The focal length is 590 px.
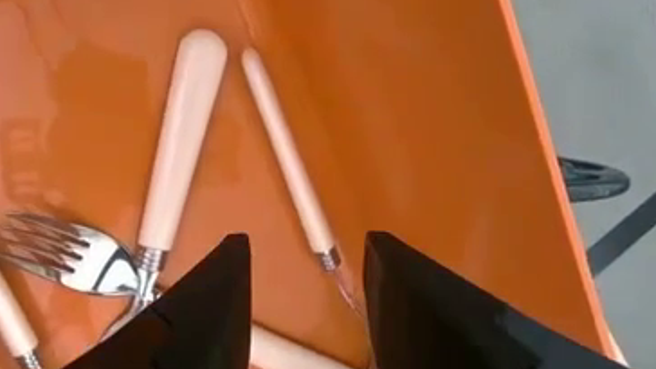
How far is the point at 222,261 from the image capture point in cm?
9.0

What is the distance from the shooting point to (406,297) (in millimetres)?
87

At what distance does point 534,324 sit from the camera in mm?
75

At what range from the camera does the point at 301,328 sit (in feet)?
0.844

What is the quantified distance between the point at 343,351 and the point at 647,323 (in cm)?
137.6

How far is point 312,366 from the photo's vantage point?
25.8 cm

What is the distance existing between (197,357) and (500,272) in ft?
0.436

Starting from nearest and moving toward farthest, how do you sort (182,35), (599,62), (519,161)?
1. (519,161)
2. (182,35)
3. (599,62)

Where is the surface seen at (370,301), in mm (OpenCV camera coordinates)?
(7, 20, 105)

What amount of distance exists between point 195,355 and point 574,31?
131.2 cm

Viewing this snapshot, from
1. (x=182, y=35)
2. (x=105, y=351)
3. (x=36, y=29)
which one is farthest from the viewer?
(x=182, y=35)

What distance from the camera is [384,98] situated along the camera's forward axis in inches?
7.37

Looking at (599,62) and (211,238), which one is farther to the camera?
(599,62)

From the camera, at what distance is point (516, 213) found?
0.530 ft

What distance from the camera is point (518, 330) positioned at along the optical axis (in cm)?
7.3

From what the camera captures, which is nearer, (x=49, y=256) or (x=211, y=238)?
(x=49, y=256)

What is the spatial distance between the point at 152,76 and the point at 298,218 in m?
0.083

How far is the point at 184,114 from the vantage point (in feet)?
0.718

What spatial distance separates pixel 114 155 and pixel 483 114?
13.6 centimetres

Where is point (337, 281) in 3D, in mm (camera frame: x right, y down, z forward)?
(3, 42, 257)

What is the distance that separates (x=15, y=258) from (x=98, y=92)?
69mm

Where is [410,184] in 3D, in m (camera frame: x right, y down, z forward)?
(0.026, 0.000, 0.199)
